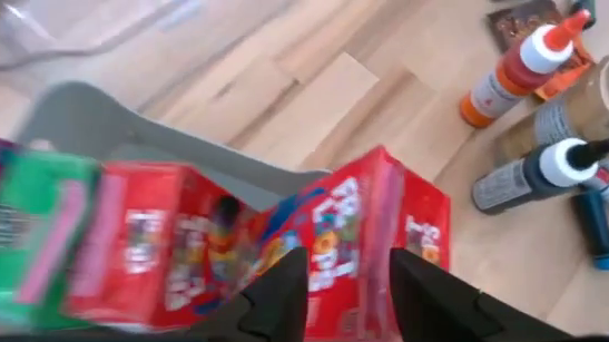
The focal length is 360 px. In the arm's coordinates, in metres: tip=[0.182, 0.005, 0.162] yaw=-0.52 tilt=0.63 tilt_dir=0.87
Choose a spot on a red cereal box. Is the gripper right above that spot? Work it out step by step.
Red cereal box: at (155, 269)
Spot straight below the gripper: (346, 268)
Gap right in the image ≈ -0.072 m
Gap up in the image ≈ 0.003 m
Image right, in the arm's axes = (cos(yaw), sin(yaw)) = (cos(-0.52), sin(-0.52)) = (0.868, -0.497)
Image up, in the arm's axes = (-sin(yaw), cos(yaw)) = (0.497, 0.868)
Move = gap right × image right + gap up × image up = -0.072 × (0.868, -0.497) + 0.003 × (0.497, 0.868) = (-0.061, 0.038) m
Goal = tip + move = (0.182, 0.005) + (-0.061, 0.038) = (0.121, 0.043) m
Length of the move = √((-0.061)² + 0.038²) = 0.072 m
Lined up (within 0.02 m)? 0.072 ≥ 0.02, so no
